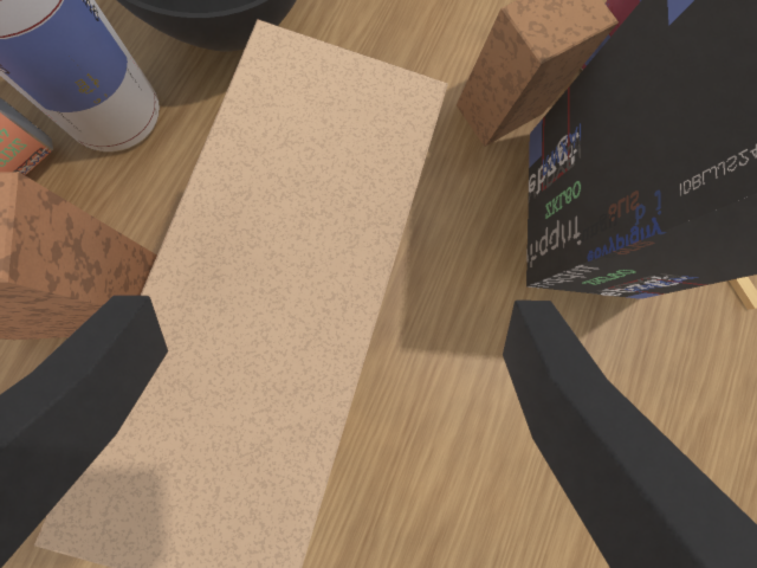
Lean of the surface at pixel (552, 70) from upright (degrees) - 0°
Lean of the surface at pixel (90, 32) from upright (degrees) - 0°
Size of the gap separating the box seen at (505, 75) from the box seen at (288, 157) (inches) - 2.7 inches
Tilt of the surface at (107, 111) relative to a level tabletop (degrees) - 90°
